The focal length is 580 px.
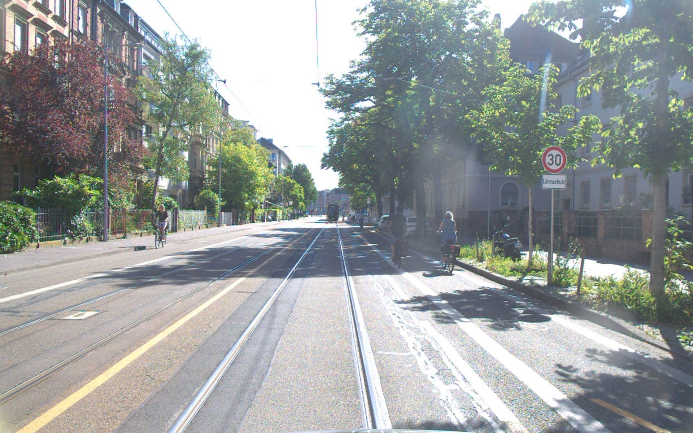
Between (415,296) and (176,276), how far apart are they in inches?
237

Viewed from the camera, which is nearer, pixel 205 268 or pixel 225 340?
pixel 225 340

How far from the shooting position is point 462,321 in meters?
8.54

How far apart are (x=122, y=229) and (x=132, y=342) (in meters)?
24.9

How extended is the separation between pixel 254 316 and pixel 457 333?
121 inches

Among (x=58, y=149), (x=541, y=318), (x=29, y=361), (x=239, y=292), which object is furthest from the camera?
(x=58, y=149)

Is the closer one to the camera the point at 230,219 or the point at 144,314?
the point at 144,314

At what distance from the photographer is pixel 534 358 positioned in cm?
651

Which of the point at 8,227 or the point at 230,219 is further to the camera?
the point at 230,219

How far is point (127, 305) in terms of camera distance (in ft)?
31.4

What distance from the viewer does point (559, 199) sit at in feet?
131

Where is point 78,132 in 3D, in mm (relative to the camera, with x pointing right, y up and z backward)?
(-12134, 3419, -25875)

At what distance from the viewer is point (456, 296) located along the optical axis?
11.3m

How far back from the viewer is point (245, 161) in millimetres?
65318

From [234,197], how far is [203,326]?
191ft

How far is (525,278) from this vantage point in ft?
46.3

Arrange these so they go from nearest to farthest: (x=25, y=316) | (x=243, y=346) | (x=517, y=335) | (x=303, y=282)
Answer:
(x=243, y=346) → (x=517, y=335) → (x=25, y=316) → (x=303, y=282)

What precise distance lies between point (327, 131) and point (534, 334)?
148ft

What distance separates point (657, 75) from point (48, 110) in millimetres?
25000

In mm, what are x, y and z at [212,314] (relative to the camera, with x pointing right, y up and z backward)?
(-2103, -1460, -8767)

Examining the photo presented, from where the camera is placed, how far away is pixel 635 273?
397 inches

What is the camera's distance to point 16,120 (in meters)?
23.7

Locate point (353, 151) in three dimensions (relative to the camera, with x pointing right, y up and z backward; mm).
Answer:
(160, 5651, -56277)
